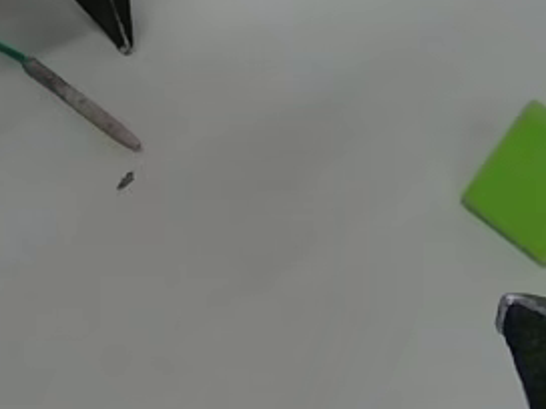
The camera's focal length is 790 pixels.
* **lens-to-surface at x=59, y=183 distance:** 231 mm
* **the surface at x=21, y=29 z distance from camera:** 277 mm
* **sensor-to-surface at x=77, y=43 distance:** 274 mm
